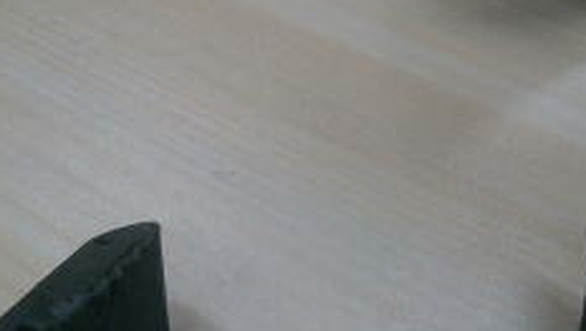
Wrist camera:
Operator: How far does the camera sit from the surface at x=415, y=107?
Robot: About 0.130 m from the camera.
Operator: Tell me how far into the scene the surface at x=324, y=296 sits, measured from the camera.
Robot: Estimated at 0.105 m.
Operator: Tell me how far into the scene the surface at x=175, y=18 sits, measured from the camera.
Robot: The camera is 0.149 m from the surface at x=175, y=18.
